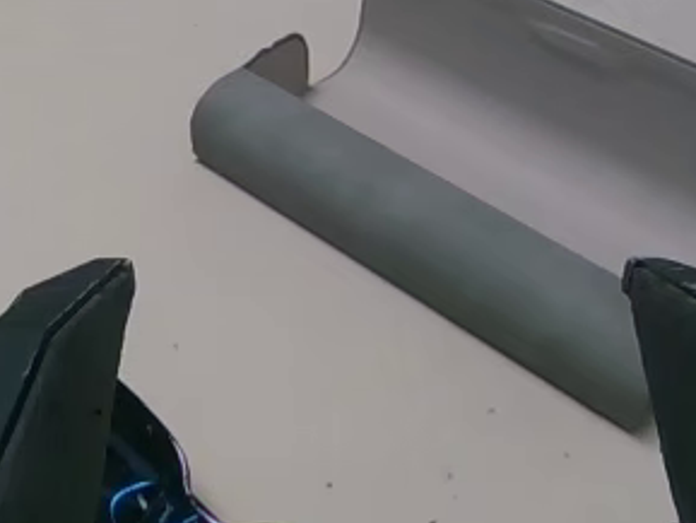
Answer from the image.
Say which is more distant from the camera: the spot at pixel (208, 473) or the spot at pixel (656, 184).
The spot at pixel (656, 184)
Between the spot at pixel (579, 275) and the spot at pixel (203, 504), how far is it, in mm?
106 mm
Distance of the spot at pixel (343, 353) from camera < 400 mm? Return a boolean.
True
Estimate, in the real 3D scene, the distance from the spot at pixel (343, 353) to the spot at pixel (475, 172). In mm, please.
90 mm
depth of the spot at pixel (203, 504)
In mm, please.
208 mm
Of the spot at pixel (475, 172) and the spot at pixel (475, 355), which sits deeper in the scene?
The spot at pixel (475, 172)
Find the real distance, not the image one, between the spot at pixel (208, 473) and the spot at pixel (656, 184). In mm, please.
167 mm
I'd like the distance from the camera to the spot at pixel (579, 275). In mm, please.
239 mm
